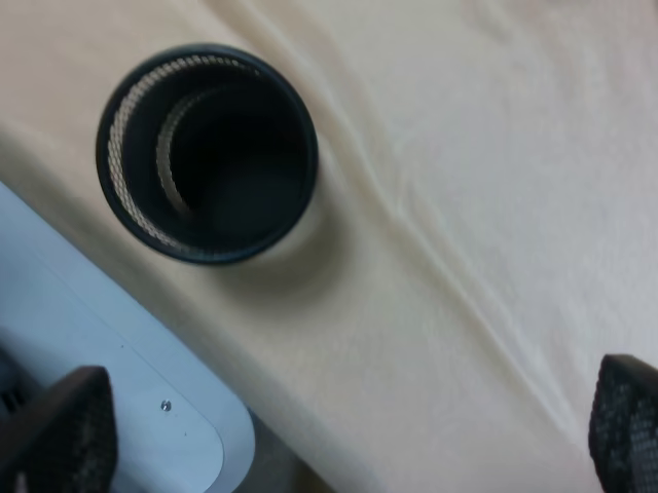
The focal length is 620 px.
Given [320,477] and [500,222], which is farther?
[320,477]

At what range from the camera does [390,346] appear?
357 millimetres

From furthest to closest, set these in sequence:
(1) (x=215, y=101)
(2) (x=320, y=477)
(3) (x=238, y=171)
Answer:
(2) (x=320, y=477), (3) (x=238, y=171), (1) (x=215, y=101)

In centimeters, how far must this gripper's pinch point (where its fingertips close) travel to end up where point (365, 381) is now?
24.5

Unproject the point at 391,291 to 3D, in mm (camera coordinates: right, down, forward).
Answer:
(37, 23, 353)

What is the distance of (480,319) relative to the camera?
0.354 metres

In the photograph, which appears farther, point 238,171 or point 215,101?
point 238,171

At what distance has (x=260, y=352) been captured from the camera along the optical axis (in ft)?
1.176

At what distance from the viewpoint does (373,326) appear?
356mm

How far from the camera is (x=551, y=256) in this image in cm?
35.0

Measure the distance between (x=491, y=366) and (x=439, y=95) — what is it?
0.156 m

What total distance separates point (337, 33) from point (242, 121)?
0.230 feet

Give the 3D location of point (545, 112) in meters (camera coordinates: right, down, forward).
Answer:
(0.119, -0.075, 0.340)

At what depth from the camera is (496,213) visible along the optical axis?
1.139ft

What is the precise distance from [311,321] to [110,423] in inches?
9.69

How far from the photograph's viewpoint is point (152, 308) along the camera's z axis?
0.359 m

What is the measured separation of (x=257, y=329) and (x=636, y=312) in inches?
8.47

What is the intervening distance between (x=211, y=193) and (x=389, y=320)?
12.4cm

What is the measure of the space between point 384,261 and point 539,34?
0.484 ft

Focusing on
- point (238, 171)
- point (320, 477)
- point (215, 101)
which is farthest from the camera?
point (320, 477)

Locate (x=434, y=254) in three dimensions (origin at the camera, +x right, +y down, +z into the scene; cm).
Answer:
(6.1, 0.2, 35.0)

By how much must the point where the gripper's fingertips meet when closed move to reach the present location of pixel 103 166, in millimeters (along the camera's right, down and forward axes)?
(-99, -66, 143)

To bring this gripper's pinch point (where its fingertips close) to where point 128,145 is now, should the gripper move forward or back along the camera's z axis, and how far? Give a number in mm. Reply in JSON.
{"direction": "forward", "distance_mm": 154}

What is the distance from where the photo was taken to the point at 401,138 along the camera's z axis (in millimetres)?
343

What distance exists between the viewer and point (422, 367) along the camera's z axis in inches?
14.10

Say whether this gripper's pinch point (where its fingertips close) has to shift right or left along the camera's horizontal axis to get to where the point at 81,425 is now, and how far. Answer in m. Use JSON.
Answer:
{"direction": "left", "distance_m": 0.044}

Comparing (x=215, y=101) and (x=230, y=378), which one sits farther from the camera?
(x=230, y=378)
